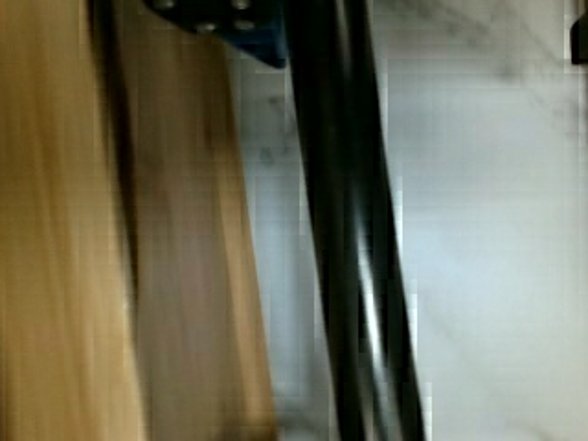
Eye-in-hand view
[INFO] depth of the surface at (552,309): 215 millimeters
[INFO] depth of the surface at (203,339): 160 millimeters
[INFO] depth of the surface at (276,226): 227 millimeters
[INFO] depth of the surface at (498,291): 217 millimeters
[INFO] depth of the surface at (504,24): 217 millimeters
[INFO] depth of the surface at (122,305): 99 millimeters
